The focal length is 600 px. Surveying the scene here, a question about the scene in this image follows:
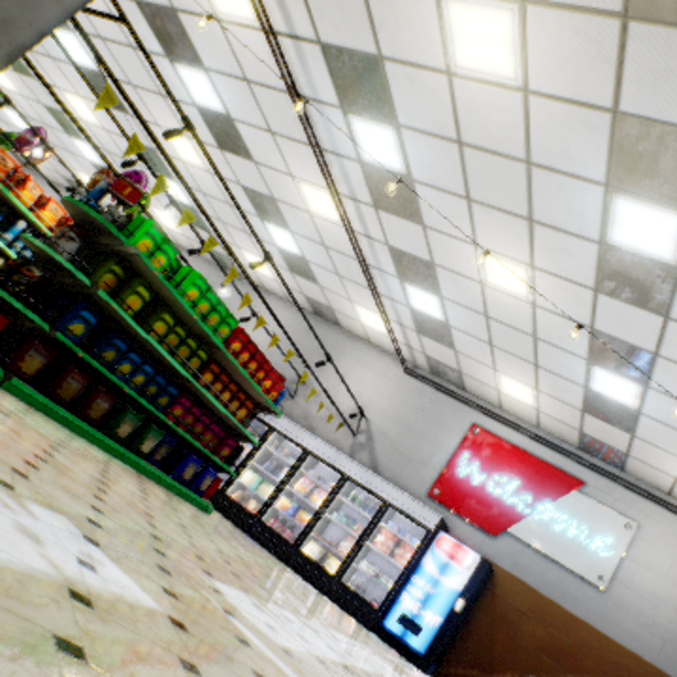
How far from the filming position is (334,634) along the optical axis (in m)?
6.09

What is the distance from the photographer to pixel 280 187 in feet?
35.4

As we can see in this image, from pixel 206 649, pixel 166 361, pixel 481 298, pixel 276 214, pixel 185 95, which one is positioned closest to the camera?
pixel 206 649

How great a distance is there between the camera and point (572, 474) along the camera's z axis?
37.2 feet

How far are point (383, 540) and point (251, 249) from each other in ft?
23.9

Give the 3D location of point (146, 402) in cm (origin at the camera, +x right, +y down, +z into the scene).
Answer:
(-234, 81, 776)

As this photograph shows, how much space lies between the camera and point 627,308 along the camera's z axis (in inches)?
283

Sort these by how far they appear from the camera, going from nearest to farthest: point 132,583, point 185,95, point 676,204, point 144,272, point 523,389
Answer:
point 132,583 → point 676,204 → point 144,272 → point 185,95 → point 523,389

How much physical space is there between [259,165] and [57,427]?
587cm

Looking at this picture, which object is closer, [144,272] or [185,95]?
[144,272]

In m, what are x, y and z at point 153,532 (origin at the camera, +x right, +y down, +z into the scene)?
(-1.26, 1.36, 4.31)

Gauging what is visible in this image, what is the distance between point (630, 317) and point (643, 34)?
3.73m

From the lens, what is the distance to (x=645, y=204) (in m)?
5.76

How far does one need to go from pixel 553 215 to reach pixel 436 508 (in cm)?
698

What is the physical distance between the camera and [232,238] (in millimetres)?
14632

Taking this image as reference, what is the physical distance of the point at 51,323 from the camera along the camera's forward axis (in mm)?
6853

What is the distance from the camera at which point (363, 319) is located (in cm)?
1344

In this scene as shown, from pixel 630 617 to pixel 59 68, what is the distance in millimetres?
15090

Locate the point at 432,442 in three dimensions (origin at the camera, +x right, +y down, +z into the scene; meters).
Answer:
(2.04, 2.21, 12.58)

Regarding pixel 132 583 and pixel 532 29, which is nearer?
pixel 132 583

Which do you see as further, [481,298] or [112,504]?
[481,298]

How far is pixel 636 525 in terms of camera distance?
34.3 ft

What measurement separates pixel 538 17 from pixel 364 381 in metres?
9.68
